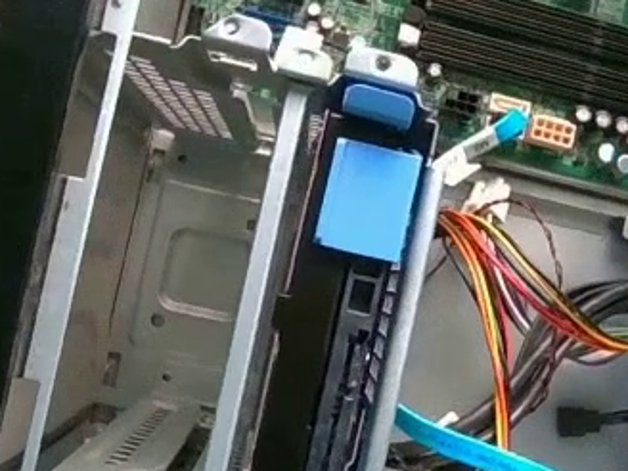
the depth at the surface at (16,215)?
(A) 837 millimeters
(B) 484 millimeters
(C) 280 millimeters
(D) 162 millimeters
(D) 162 millimeters
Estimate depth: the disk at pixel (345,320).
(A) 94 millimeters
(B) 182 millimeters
(B) 182 millimeters
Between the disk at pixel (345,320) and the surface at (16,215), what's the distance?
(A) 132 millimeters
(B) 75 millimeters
(B) 75 millimeters
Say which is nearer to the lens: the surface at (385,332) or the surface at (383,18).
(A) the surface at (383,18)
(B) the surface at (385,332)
(B) the surface at (385,332)
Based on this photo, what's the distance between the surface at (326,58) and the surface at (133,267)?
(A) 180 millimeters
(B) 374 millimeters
(A) 180 millimeters
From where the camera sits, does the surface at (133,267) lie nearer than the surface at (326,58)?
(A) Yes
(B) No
(B) No
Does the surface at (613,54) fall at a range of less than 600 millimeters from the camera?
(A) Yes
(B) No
(A) Yes
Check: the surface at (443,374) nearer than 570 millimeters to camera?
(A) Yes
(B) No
(A) Yes
